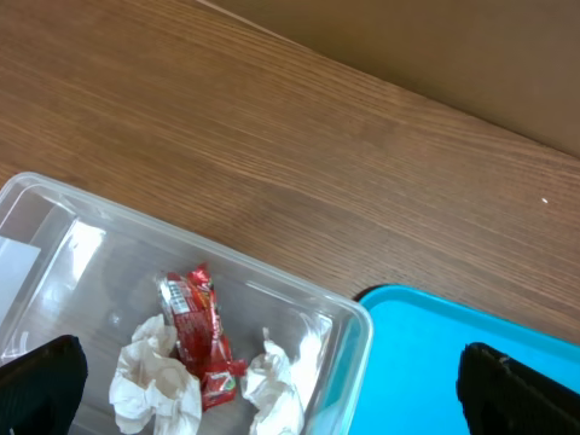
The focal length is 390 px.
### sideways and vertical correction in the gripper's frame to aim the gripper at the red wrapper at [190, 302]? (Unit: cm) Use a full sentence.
The sideways and vertical offset from the gripper's axis to the red wrapper at [190, 302] is 7.6 centimetres to the left and 15.7 centimetres down.

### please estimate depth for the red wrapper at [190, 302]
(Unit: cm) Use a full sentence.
The distance from the camera to the red wrapper comes out to 36.2 centimetres.

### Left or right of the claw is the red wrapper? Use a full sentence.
Aligning the TCP with the red wrapper requires a shift to the left.

